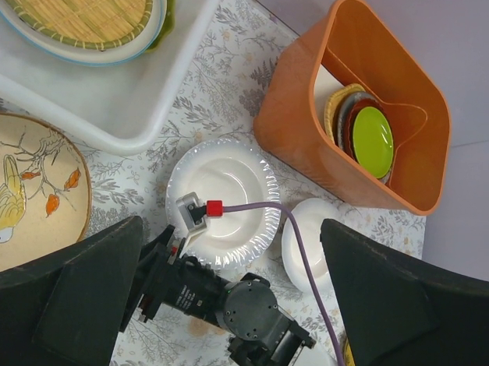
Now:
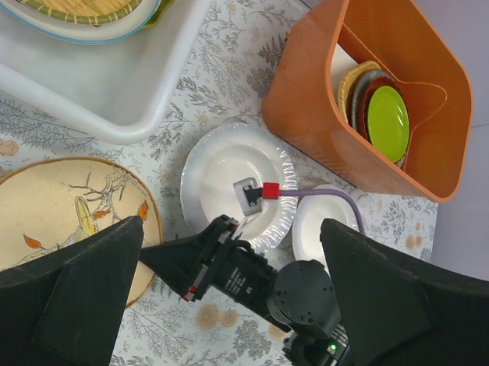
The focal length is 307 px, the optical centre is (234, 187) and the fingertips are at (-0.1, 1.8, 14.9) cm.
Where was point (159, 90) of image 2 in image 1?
[157, 108]
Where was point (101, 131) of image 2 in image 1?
[104, 143]
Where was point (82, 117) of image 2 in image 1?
[88, 131]
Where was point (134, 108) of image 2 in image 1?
[134, 124]
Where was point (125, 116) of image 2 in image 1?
[126, 131]
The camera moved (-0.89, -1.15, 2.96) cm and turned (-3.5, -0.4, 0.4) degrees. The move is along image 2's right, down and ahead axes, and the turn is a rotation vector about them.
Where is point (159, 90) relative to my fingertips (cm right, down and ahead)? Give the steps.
In image 1: (157, 108)
Lens distortion: small
Without the rotation = (157, 108) rotated by (3.5, 0.4, -0.4) degrees = (157, 88)
Shift in x = 157 - 159 = -2 px, too small to triangulate
Depth by eye ≈ 31.0 cm
Right of the camera = (x - centre x) * depth / focal length = (159 - 234) * 31.0 / 307 = -7.6 cm
Down from the camera = (y - centre y) * depth / focal length = (90 - 187) * 31.0 / 307 = -9.8 cm
Offset = (right, down, depth) - fingertips = (-7.6, -9.8, 31.0) - (-0.1, 1.8, 14.9) = (-7.5, -11.6, 16.1) cm
Would the fingertips close on that exact spot? no
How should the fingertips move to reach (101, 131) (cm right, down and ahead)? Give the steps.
In image 1: (104, 143)
Lens distortion: small
Without the rotation = (104, 143) rotated by (3.5, 0.4, -0.4) degrees = (105, 125)
Shift in y = 125 - 131 = -6 px, too small to triangulate
Depth by eye ≈ 27.9 cm
Right of the camera = (x - centre x) * depth / focal length = (101 - 234) * 27.9 / 307 = -12.1 cm
Down from the camera = (y - centre y) * depth / focal length = (131 - 187) * 27.9 / 307 = -5.1 cm
Offset = (right, down, depth) - fingertips = (-12.1, -5.1, 27.9) - (-0.1, 1.8, 14.9) = (-12.0, -6.9, 13.0) cm
Would the fingertips close on that exact spot? no
